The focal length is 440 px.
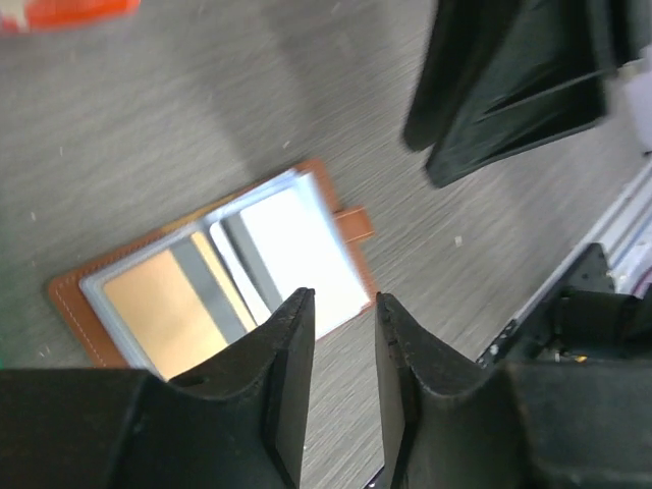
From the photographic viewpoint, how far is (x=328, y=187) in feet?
0.947

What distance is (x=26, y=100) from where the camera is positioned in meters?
0.207

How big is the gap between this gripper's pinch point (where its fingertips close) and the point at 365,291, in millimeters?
138

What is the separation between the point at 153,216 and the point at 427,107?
0.151 metres

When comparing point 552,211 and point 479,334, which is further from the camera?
point 552,211

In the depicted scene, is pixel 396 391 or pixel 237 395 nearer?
pixel 237 395

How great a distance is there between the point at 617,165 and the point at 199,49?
1.587 feet

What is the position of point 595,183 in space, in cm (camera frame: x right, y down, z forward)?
(29.8, -6.7, 46.8)

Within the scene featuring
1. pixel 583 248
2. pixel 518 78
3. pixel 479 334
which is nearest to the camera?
pixel 518 78

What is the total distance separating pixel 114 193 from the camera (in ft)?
0.736

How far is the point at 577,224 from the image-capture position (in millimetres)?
447

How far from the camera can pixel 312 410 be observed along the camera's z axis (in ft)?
0.920

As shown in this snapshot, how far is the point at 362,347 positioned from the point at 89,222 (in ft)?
0.596

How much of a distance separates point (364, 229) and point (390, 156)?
0.230 ft

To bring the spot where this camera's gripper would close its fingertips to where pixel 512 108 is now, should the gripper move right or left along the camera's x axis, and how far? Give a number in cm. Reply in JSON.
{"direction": "right", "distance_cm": 7.3}

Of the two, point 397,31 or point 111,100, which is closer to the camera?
point 111,100

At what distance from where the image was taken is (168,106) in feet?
0.782

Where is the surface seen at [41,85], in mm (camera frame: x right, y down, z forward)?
(-131, -74, 209)

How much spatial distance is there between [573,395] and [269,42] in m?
0.277

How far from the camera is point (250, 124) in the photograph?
26.2 centimetres

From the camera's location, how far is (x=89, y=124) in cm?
21.9

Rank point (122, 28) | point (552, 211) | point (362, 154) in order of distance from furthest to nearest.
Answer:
1. point (552, 211)
2. point (362, 154)
3. point (122, 28)

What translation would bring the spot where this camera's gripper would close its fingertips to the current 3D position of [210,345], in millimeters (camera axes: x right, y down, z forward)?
(-66, 34, 84)

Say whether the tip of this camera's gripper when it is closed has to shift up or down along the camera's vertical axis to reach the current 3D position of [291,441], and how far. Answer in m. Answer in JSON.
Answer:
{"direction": "down", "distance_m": 0.025}

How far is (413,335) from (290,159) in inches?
7.70

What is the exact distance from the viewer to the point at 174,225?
0.237 metres

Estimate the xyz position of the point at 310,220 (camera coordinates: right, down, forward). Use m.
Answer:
(-0.009, -0.014, 0.263)
